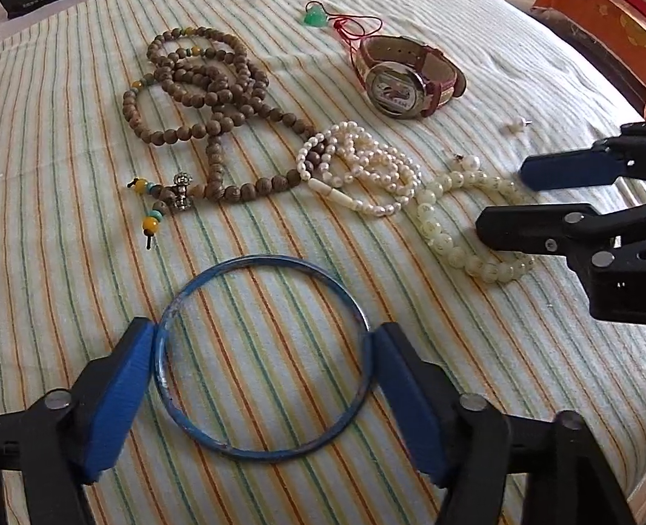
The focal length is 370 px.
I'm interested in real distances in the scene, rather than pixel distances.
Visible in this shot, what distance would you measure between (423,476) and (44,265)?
0.506 feet

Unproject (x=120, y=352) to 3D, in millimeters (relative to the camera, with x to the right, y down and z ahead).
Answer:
(-53, 25, 87)

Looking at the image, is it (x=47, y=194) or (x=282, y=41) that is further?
(x=282, y=41)

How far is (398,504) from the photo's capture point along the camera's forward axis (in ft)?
0.316

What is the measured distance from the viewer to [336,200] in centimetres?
14.3

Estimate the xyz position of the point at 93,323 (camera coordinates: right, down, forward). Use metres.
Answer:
(-0.077, 0.023, 0.109)

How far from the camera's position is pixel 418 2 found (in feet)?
0.865

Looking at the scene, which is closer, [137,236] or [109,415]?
[109,415]

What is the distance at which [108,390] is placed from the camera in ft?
0.238

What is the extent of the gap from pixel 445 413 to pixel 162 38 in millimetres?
244

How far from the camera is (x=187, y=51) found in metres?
0.183

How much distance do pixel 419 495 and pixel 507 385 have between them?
0.160 feet

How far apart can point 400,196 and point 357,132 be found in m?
0.035

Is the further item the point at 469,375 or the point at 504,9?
the point at 504,9

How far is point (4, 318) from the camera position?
0.102 meters

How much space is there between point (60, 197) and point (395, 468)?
0.542 feet

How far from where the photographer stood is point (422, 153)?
16.7 centimetres

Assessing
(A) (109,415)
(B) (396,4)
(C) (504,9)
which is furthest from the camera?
(C) (504,9)

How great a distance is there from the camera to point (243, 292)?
124mm

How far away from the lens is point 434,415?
0.075 metres

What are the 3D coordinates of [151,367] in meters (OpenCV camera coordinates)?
(-0.051, 0.033, 0.103)

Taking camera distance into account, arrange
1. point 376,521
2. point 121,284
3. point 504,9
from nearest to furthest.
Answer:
point 376,521 < point 121,284 < point 504,9

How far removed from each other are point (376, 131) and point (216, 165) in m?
0.080
